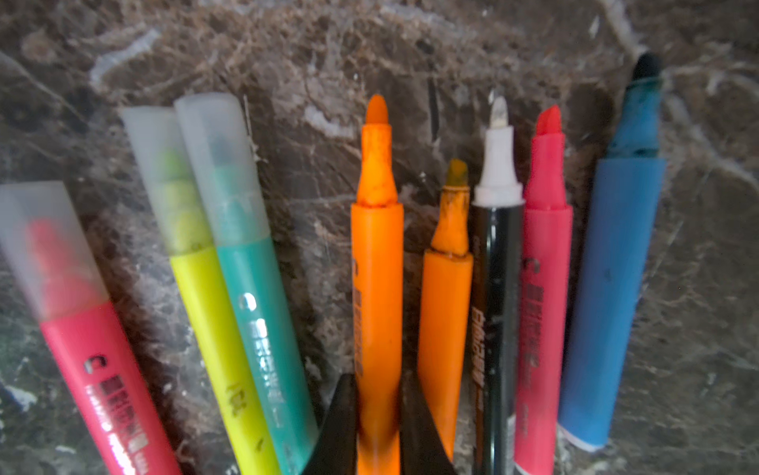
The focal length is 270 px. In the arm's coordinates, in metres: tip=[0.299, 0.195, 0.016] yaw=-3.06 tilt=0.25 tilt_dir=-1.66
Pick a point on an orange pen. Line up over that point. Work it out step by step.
Orange pen: pixel (375, 210)
Going straight down, the gripper lands at: (379, 387)
Gap right in the picture ≈ -0.003 m
Gap up in the picture ≈ 0.061 m
Picture right, in the arm's axes = (cos(yaw), sin(yaw)) = (cos(-3.06), sin(-3.06)) = (-0.997, -0.082)
Picture up, in the arm's axes = (-sin(yaw), cos(yaw)) = (0.082, -0.997)
Move = gap right × picture right + gap up × picture up = -0.003 × (-0.997, -0.082) + 0.061 × (0.082, -0.997) = (0.008, -0.061) m
Goal = tip + move = (0.299, 0.195) + (0.008, -0.061) = (0.307, 0.134) m
Length of the move = √(0.008² + (-0.061)²) = 0.062 m
Lined up before the move (within 0.02 m)? 0.062 ≥ 0.02, so no
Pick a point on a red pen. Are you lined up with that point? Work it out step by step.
Red pen: pixel (546, 238)
Going straight down, the gripper lands at: (379, 387)
Gap right in the picture ≈ 0.048 m
Gap up in the picture ≈ 0.053 m
Picture right, in the arm's axes = (cos(yaw), sin(yaw)) = (cos(-3.06), sin(-3.06)) = (-0.997, -0.082)
Picture up, in the arm's axes = (-sin(yaw), cos(yaw)) = (0.082, -0.997)
Move = gap right × picture right + gap up × picture up = 0.048 × (-0.997, -0.082) + 0.053 × (0.082, -0.997) = (-0.044, -0.057) m
Goal = tip + move = (0.299, 0.195) + (-0.044, -0.057) = (0.255, 0.138) m
Length of the move = √((-0.044)² + (-0.057)²) = 0.072 m
Lined up (within 0.02 m)? 0.072 ≥ 0.02, so no
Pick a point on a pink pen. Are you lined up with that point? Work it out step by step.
Pink pen: pixel (83, 312)
Going straight down, the gripper lands at: (379, 387)
Gap right in the picture ≈ -0.090 m
Gap up in the picture ≈ 0.031 m
Picture right, in the arm's axes = (cos(yaw), sin(yaw)) = (cos(-3.06), sin(-3.06)) = (-0.997, -0.082)
Picture up, in the arm's axes = (-sin(yaw), cos(yaw)) = (0.082, -0.997)
Move = gap right × picture right + gap up × picture up = -0.090 × (-0.997, -0.082) + 0.031 × (0.082, -0.997) = (0.092, -0.024) m
Goal = tip + move = (0.299, 0.195) + (0.092, -0.024) = (0.391, 0.171) m
Length of the move = √(0.092² + (-0.024)²) = 0.095 m
Lined up (within 0.02 m)? 0.095 ≥ 0.02, so no
